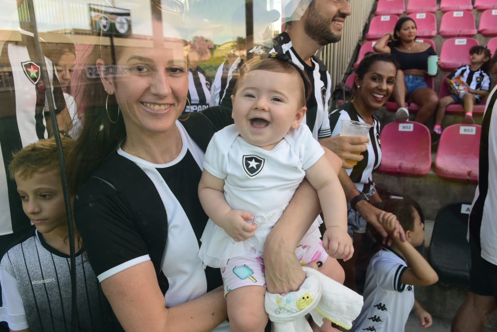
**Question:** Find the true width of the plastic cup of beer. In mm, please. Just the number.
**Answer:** 75

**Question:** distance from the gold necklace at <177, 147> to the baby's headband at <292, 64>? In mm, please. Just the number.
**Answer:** 294

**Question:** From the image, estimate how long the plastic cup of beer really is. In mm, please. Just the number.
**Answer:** 116

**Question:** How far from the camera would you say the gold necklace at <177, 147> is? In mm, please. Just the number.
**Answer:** 946

